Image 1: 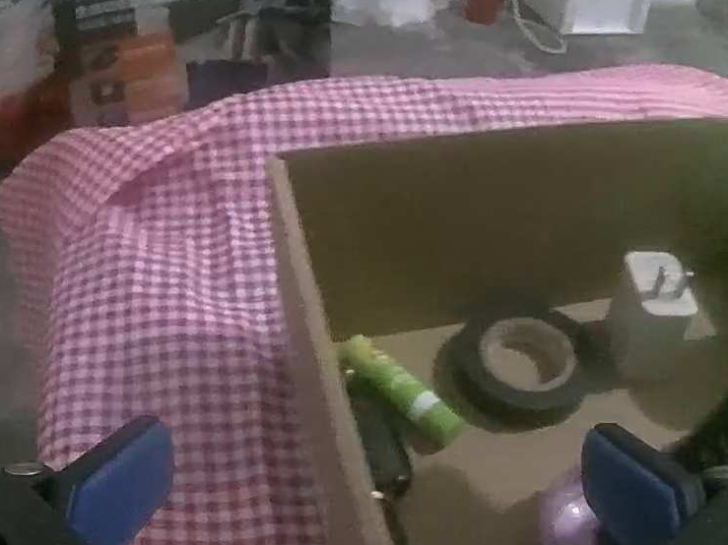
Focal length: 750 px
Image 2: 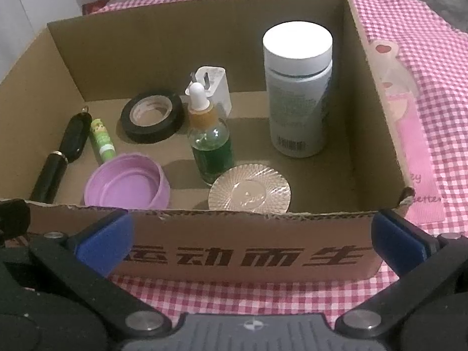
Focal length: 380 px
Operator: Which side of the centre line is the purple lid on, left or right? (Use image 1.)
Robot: Right.
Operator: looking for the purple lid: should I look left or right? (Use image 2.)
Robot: Left.
